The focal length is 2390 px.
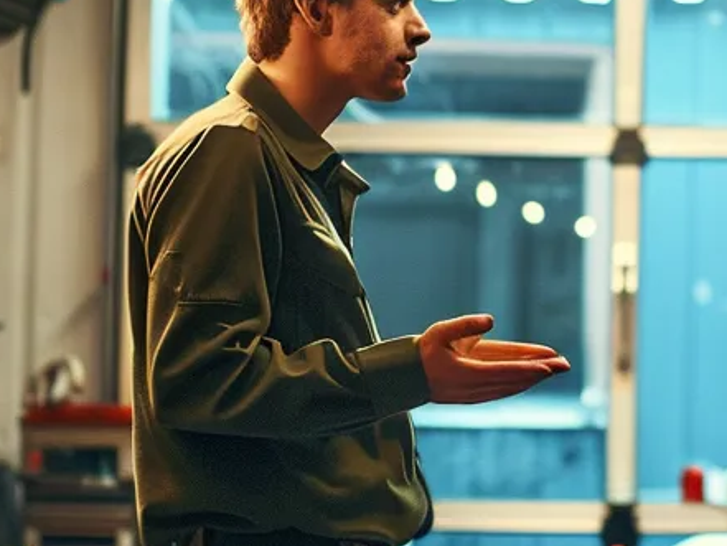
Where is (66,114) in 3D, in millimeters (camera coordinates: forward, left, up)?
(6866, 815, 443)

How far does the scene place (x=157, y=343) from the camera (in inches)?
105

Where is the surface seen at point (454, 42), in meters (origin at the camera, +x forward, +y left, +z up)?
(6.83, -0.26, 0.66)

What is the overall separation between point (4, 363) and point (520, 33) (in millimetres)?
1695

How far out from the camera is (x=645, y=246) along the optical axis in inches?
265

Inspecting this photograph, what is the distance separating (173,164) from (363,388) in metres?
0.34

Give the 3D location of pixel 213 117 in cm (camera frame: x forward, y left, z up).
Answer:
(279, 17, 18)

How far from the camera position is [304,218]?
9.11ft

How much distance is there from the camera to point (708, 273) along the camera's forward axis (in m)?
6.72

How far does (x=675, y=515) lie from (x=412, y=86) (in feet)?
4.65

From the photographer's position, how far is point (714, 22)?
22.1ft

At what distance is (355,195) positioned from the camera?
9.95ft

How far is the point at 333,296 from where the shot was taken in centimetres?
279

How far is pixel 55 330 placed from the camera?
6826 millimetres

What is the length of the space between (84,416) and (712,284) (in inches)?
70.4

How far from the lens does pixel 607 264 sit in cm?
671
